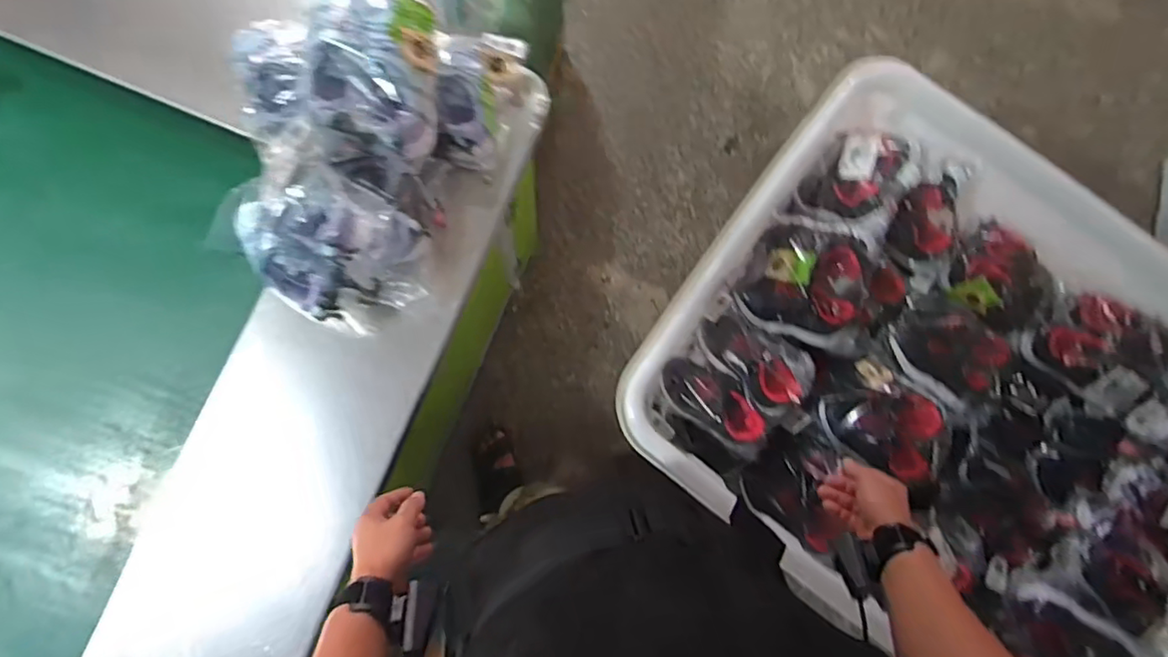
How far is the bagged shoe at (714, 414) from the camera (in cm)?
99.5
